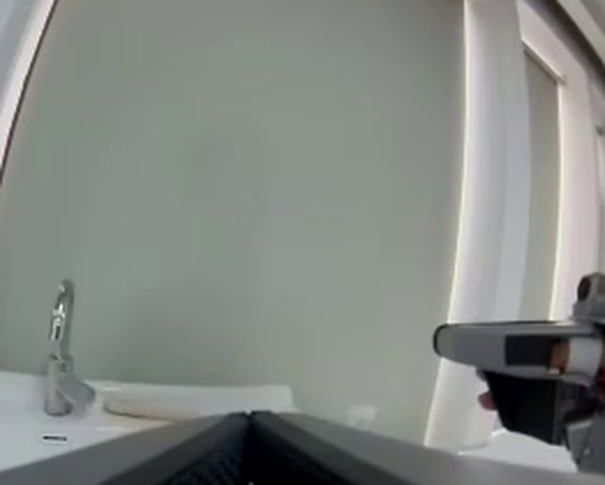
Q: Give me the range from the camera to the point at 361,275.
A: 111 cm
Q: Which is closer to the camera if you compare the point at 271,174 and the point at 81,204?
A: The point at 81,204
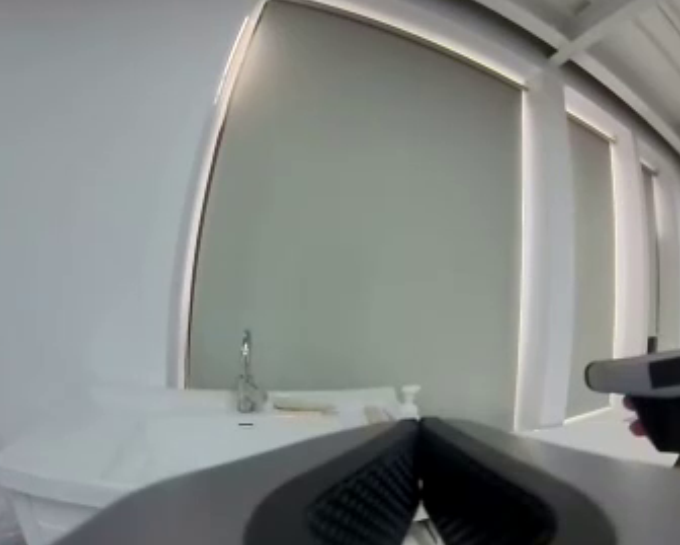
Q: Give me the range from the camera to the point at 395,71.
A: 136 cm
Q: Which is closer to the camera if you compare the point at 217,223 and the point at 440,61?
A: The point at 217,223
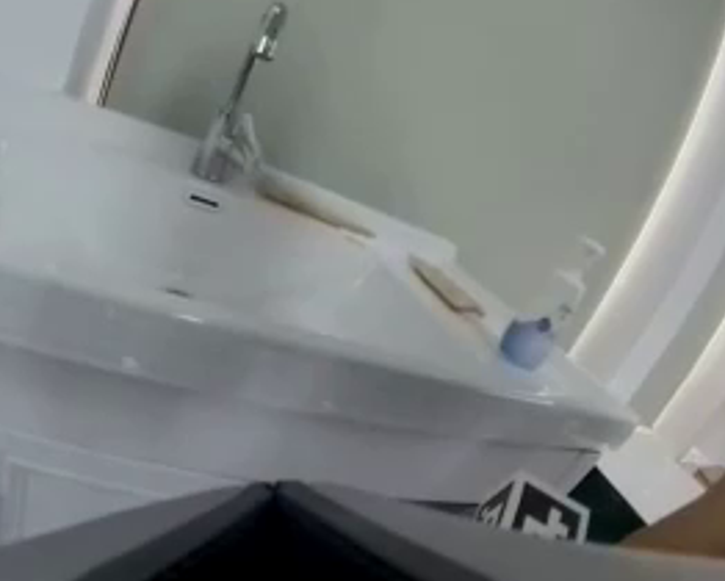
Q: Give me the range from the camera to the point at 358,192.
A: 89 cm
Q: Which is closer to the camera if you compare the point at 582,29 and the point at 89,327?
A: The point at 89,327
